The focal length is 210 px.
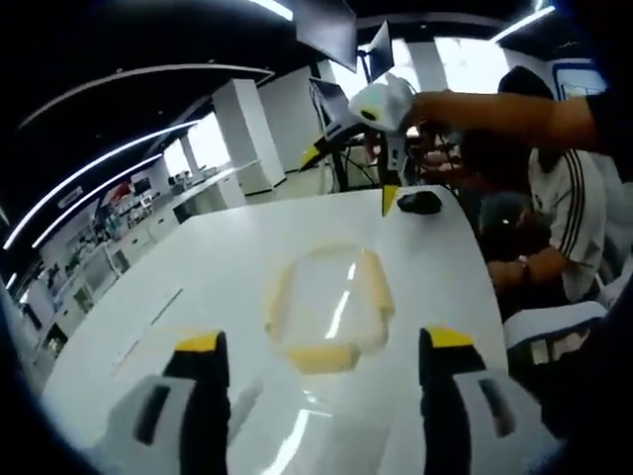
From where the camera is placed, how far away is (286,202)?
690 millimetres

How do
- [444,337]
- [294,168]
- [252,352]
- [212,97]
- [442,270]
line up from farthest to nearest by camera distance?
[294,168] → [212,97] → [442,270] → [252,352] → [444,337]

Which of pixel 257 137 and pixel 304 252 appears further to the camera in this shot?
pixel 257 137

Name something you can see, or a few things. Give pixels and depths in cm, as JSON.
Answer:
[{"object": "counter", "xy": [199, 257], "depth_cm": 51.3}]

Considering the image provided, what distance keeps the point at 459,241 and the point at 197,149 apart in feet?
20.80

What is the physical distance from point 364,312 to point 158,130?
230.26 inches

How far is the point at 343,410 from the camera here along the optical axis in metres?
0.14

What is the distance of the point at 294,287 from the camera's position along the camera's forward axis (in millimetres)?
315

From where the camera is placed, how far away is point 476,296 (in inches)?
7.79

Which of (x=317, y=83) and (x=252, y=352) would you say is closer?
(x=252, y=352)

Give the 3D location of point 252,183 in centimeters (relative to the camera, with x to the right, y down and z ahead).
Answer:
(-140.6, -110.9, 409.6)

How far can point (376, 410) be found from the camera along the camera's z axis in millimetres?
134

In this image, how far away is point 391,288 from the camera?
10.24 inches

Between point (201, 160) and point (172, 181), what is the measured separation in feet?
3.91

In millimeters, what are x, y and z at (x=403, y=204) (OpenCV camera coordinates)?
(178, -70, 419)

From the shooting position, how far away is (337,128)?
290 millimetres

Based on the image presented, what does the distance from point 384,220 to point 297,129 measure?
473.6 centimetres

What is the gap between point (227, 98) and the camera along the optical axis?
327.4 cm
